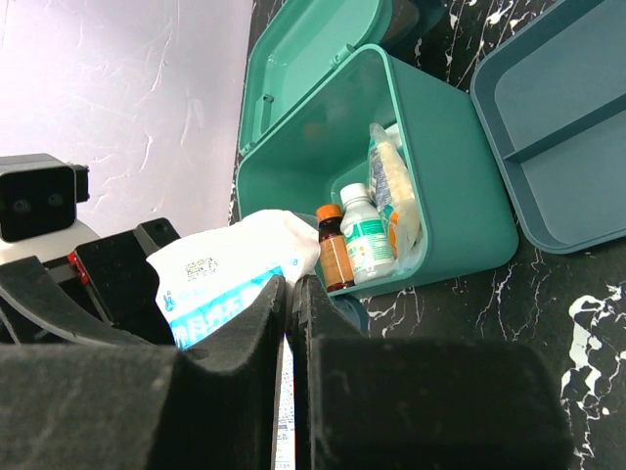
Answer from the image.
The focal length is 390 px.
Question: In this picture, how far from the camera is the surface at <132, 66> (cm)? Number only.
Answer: 58.7

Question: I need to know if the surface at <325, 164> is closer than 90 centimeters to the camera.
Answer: yes

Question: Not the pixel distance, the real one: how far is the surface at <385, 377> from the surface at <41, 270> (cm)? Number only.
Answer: 21.2

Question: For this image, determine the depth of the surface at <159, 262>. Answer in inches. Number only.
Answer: 6.9

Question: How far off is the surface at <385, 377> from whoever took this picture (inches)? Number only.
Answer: 1.2

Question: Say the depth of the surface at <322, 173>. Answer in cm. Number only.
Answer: 44.7

